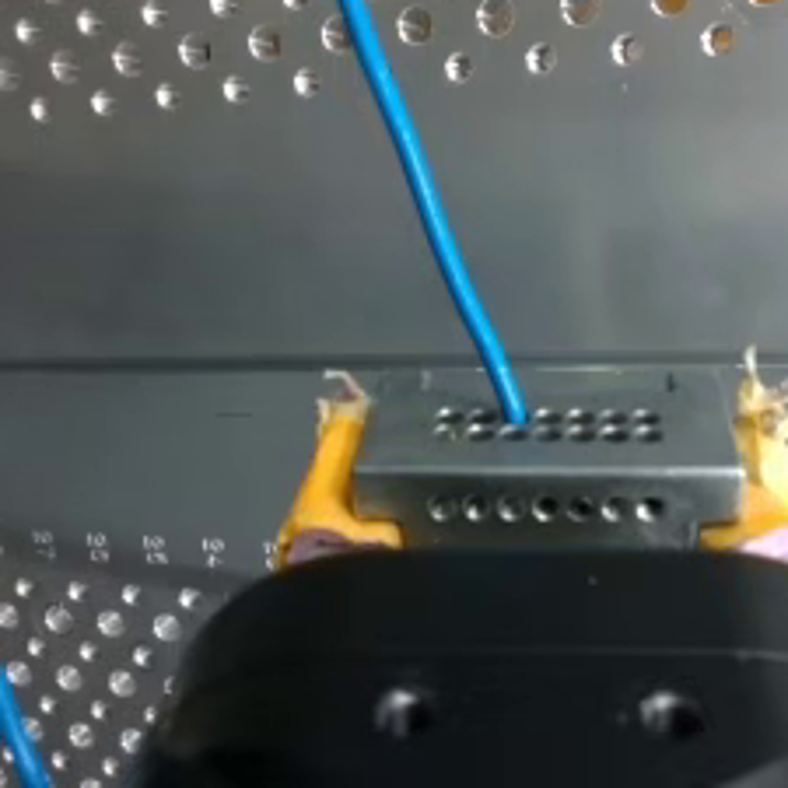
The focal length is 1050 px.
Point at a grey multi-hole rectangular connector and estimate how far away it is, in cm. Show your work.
Position in the image: (614, 474)
Edges: (354, 478), (735, 456)
Span in pixels = sqrt((735 - 354)**2 + (478 - 456)**2) = 382 px
Actual span ~ 4.1 cm
Distance = focal length * actual span / span in pixels = 1050 * 4.1 / 382 = 11.3 cm
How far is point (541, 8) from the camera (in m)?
0.23
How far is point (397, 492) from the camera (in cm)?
11.4
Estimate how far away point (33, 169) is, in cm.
28.7
